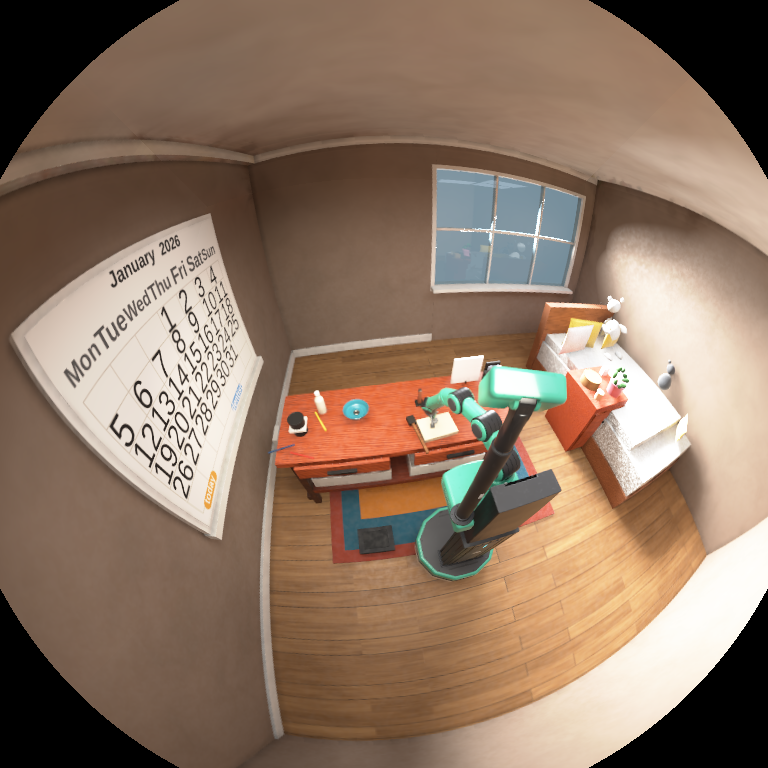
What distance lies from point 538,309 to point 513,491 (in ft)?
12.097

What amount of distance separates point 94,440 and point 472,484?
121.9 centimetres

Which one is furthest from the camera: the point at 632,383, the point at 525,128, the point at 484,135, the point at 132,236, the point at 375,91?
the point at 632,383

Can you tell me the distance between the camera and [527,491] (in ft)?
2.253

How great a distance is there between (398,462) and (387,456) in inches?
20.94

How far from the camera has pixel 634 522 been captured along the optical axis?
143.9 cm

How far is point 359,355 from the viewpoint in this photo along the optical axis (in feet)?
11.317

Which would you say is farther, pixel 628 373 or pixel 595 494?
pixel 628 373

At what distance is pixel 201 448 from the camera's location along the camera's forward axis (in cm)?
113.2

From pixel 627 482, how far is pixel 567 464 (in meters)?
0.674

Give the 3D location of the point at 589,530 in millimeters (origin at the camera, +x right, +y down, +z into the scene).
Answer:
(1802, 1285, 1542)

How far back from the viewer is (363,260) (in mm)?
2740

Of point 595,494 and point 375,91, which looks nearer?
point 375,91

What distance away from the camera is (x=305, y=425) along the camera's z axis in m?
1.549

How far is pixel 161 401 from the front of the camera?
86.9 cm

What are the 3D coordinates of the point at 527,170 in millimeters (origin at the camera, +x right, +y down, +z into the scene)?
(1693, -2519, 2031)

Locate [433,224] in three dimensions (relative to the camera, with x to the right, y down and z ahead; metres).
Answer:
(0.553, -1.780, 2.520)

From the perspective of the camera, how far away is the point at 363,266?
2790 mm

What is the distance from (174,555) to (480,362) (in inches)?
84.09

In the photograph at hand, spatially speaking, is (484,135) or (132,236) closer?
(132,236)

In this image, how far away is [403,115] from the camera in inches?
44.71

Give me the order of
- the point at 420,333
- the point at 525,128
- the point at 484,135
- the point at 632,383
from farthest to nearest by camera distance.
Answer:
1. the point at 420,333
2. the point at 632,383
3. the point at 484,135
4. the point at 525,128

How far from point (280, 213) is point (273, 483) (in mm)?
2702
